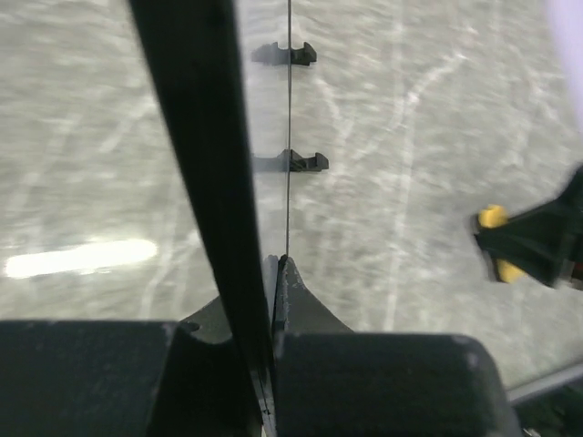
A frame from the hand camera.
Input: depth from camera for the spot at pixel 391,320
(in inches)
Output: approx. 17.7 in
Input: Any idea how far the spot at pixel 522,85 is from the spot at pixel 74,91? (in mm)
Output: approx. 702 mm
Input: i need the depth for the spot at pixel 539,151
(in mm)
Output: approx. 610 mm
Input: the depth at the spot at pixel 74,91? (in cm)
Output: approx. 37.7 cm
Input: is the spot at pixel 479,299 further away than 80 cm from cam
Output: no
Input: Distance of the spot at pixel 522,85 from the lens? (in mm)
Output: approx. 630 mm
